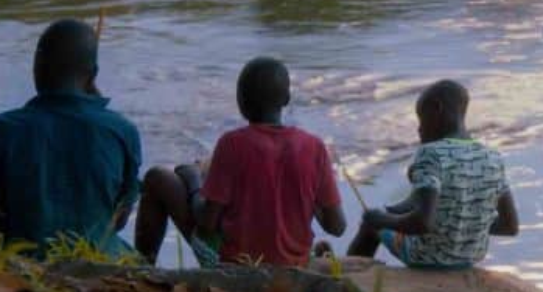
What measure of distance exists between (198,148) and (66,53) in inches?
131

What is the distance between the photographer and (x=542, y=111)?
362 inches

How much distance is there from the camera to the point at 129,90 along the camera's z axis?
10117 millimetres

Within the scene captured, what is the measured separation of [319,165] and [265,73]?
383mm

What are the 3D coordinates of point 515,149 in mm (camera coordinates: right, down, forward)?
(1414, 23, 8120)

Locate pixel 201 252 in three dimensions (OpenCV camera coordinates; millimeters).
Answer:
(-254, 388, 5177)

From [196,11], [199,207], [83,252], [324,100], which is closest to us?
[83,252]

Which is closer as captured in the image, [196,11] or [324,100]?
[324,100]

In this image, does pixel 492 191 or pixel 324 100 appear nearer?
pixel 492 191

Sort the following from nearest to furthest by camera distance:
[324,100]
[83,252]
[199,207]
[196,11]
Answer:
[83,252] < [199,207] < [324,100] < [196,11]

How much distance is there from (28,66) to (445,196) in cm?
650

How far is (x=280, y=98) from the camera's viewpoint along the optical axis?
5077mm

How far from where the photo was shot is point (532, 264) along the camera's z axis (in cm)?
609

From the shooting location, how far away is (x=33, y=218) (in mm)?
4779

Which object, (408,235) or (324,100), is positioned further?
(324,100)

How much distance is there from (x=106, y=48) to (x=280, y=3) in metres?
3.19

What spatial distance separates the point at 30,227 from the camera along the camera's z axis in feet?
15.7

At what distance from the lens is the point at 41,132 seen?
4.78 meters

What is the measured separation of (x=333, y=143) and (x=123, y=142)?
3.57m

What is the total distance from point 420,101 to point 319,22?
8.17m

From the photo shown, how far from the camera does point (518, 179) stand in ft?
24.5

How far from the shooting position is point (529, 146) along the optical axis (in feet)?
26.9

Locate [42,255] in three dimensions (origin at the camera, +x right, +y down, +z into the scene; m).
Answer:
(-0.73, 0.35, 4.56)
